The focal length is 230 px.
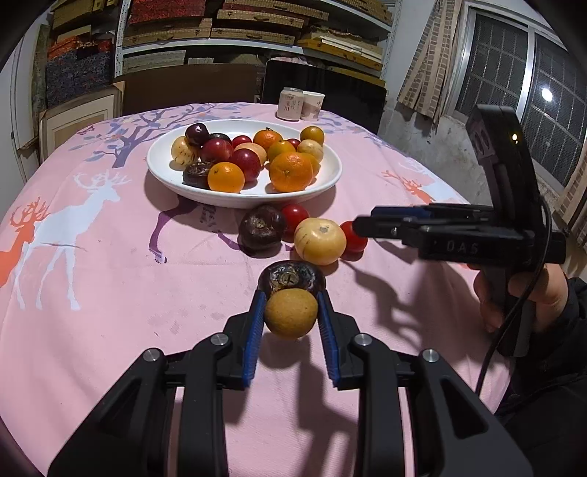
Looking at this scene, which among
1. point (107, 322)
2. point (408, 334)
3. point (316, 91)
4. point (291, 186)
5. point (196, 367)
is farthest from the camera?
point (316, 91)

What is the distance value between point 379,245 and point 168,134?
1.051 ft

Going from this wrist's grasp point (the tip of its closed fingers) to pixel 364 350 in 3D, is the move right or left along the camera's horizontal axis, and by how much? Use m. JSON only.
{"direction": "right", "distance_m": 0.026}

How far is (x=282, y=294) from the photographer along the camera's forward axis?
0.114 metres

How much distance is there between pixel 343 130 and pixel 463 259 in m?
0.550

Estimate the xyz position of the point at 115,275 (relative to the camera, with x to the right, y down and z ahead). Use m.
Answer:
(-0.140, 0.027, 0.139)

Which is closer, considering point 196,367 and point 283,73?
point 196,367

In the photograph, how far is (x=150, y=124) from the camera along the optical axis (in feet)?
1.376

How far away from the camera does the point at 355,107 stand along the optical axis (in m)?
1.415

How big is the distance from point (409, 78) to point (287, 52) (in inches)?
36.08

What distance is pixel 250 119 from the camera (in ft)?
1.624

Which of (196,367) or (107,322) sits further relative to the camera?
(107,322)

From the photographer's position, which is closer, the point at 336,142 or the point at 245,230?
the point at 245,230

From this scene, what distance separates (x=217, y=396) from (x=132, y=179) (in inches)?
11.43

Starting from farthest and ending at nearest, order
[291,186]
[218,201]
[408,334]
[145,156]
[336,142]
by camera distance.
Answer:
1. [336,142]
2. [145,156]
3. [291,186]
4. [218,201]
5. [408,334]

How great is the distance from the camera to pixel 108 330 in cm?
10.7

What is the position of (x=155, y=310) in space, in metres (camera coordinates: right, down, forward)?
(-0.092, 0.047, 0.131)

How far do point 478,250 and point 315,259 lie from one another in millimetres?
118

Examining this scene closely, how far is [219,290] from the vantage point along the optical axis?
0.511 feet

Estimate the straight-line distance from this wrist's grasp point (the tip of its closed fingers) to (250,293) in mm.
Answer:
40

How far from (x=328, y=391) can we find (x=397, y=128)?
6.262 ft

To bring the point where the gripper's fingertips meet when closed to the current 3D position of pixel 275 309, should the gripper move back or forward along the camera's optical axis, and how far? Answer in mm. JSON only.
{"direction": "back", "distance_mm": 22}

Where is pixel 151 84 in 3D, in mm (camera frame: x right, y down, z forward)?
(-792, -904, 872)

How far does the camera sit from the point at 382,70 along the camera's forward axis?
1.369m

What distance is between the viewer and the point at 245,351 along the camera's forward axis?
7.4 centimetres

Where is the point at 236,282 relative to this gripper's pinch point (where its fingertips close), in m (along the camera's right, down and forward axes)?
(-0.040, -0.004, 0.033)

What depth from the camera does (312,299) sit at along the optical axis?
0.113 m
